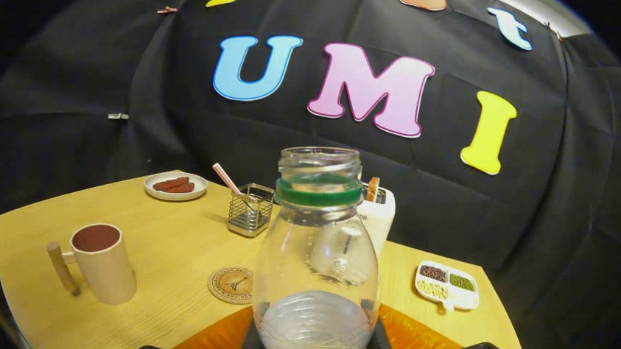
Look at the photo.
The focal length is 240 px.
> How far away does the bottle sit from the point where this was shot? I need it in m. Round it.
Around 0.09 metres
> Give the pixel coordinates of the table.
(171, 255)
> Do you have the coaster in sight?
Yes
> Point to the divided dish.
(447, 285)
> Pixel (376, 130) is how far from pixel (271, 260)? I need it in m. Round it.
Around 0.66 metres
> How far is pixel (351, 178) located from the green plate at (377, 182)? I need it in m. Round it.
I'd need a view that shows the green plate, and this one doesn't.
